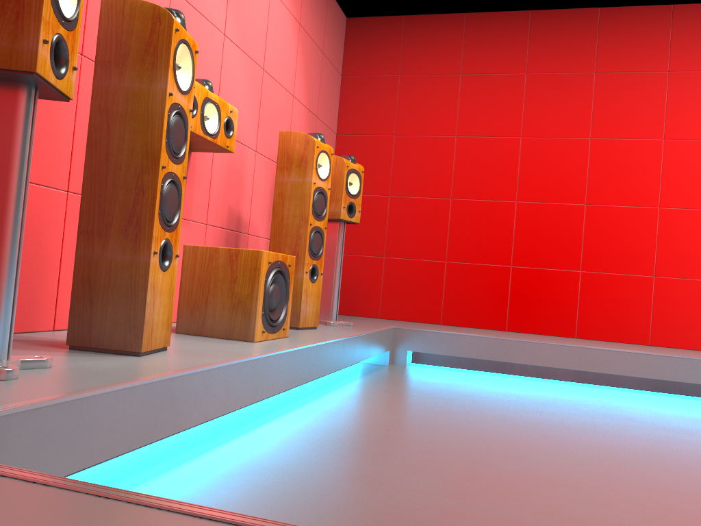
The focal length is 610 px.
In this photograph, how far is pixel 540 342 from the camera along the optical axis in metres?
3.80

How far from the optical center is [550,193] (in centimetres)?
460

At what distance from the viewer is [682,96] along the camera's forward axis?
4.39 m

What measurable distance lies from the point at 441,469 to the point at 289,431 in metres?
0.54

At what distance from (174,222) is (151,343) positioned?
0.37 m

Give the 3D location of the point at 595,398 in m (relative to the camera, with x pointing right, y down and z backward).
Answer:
(1.33, 0.74, -3.30)

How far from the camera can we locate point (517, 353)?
3.84 meters

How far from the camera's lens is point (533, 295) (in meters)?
4.59

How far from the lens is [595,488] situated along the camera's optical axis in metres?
1.68

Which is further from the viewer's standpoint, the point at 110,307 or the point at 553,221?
the point at 553,221

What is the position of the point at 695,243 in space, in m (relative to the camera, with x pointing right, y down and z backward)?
(2.46, -0.14, -4.32)

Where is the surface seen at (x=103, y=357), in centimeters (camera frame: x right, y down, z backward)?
(-68, 26, -166)

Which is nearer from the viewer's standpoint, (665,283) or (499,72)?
(665,283)

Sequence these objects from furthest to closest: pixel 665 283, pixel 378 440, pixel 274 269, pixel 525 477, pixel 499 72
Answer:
pixel 499 72 > pixel 665 283 > pixel 274 269 > pixel 378 440 > pixel 525 477

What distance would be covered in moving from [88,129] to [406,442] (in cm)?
139

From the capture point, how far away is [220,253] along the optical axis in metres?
2.41

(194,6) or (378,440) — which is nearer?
(378,440)

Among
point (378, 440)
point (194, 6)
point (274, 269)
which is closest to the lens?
point (378, 440)

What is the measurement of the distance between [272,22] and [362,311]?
2310 mm

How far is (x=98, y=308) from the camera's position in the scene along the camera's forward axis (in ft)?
5.72

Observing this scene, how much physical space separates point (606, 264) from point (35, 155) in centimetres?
384

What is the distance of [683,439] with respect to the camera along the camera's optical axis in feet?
8.01

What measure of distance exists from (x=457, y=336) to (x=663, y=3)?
293cm
